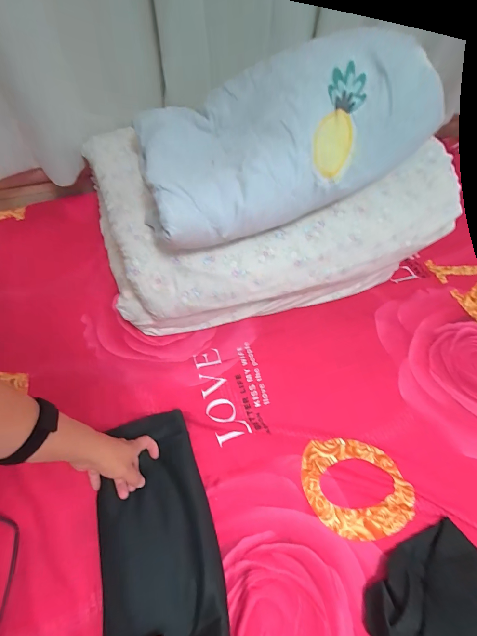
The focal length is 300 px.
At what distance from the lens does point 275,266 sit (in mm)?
534

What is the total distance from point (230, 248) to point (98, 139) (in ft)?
1.336

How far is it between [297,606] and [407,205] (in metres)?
0.670

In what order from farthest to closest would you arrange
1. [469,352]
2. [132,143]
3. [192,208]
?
[469,352]
[132,143]
[192,208]

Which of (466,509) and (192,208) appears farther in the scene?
(466,509)

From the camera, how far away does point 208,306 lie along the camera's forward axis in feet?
1.789

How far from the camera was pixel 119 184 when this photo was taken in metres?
0.581

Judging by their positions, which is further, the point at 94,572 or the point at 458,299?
the point at 458,299

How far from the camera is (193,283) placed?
1.685 feet

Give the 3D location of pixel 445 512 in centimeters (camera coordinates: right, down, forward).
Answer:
(34.7, 32.5, 49.6)

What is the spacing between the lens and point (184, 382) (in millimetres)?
583

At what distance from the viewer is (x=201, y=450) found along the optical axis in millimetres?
526

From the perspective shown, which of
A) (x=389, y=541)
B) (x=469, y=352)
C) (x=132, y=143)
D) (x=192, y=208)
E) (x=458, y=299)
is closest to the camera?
(x=192, y=208)

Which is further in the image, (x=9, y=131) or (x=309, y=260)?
(x=9, y=131)

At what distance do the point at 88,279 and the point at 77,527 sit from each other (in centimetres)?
47.9

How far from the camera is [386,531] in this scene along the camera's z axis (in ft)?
1.571

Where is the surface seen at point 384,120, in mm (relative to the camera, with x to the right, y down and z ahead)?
(233, -315, 474)

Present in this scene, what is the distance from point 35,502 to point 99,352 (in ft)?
0.852

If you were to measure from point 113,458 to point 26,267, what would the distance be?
0.525 meters

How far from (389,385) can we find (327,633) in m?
0.407

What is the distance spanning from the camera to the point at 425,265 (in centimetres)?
76.4

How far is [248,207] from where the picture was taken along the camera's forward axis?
0.446m

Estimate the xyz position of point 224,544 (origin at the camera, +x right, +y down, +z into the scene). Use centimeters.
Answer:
(-2.1, 34.9, 45.8)
